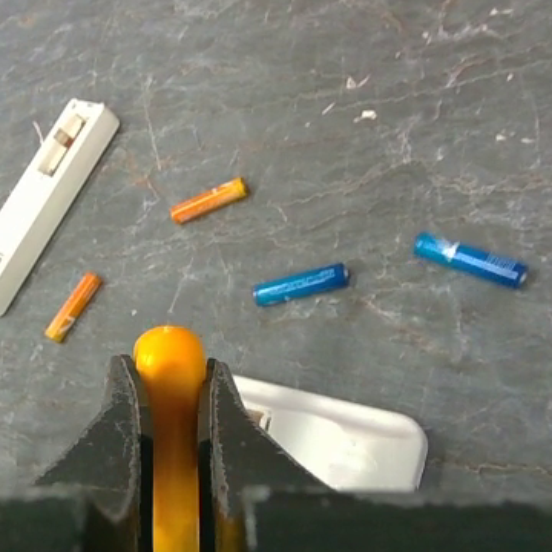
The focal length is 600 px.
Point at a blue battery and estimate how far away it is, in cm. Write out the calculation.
Position in the image: (494, 269)
Opposite edges: (416, 243), (524, 277)
Apparent span = √((524 − 416)² + (277 − 243)²) = 113 px
Real span ≈ 4.2 cm
Distance = focal length × real span / apparent span = 600 × 4.2 / 113 = 22.3 cm
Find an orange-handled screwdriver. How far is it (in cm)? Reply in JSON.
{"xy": [170, 362], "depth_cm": 12.7}
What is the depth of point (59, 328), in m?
0.33
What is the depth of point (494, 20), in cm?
28.3
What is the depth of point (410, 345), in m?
0.24
